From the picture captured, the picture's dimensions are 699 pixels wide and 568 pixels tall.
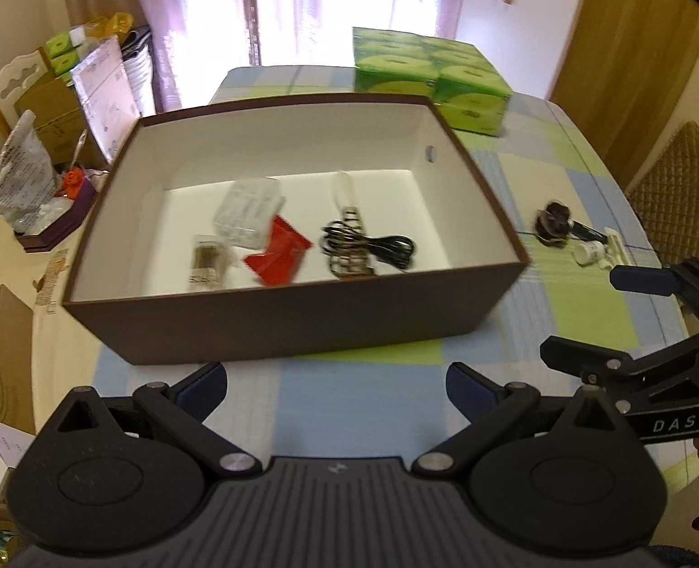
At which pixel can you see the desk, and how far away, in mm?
(357, 402), 278 mm

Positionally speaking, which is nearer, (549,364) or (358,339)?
(549,364)

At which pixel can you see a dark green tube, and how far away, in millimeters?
[587,229], 399 millimeters

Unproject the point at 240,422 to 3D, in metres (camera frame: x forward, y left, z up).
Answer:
(0.259, 0.091, -0.117)

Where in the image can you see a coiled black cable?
(376, 245)

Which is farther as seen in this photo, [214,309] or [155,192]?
[155,192]

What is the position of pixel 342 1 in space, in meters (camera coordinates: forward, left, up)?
(1.072, 0.019, 1.209)

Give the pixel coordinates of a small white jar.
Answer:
[587,254]

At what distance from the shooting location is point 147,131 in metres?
0.310

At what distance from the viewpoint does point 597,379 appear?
0.124 metres

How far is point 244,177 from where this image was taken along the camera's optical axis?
40.7 centimetres

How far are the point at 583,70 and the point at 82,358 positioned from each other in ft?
4.354

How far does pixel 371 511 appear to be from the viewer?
4.8 cm

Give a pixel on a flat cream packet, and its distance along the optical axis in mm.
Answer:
(617, 243), 389 mm

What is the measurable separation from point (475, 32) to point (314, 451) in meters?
1.432

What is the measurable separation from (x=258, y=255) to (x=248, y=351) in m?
0.090

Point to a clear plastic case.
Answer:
(249,211)

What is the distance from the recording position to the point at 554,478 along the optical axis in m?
0.049

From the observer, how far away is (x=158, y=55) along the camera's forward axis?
1.129 metres

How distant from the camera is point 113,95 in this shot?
852 millimetres

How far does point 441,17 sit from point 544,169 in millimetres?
1162

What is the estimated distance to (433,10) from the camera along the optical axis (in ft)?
3.581

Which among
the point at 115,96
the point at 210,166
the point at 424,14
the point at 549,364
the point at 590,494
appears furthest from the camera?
the point at 424,14
